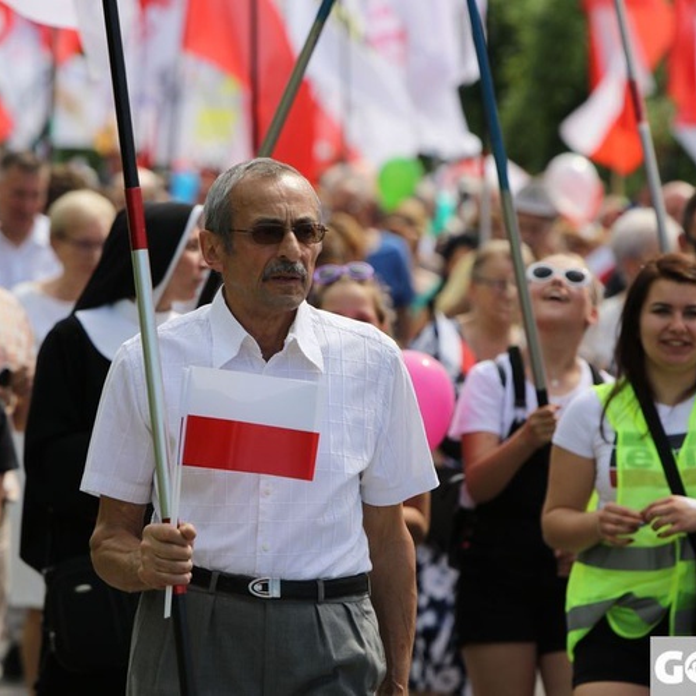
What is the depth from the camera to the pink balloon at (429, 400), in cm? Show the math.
Edges: (407, 349), (436, 448)
Actual size across the line of sight ≈ 36.9 cm
Size in the image = √((436 − 407)² + (448 − 349)²) = 103 px
Focal length ≈ 4120 px
Depth = focal length × actual size ÷ size in the image = 4120 × 36.9 ÷ 103 = 1476.0 cm
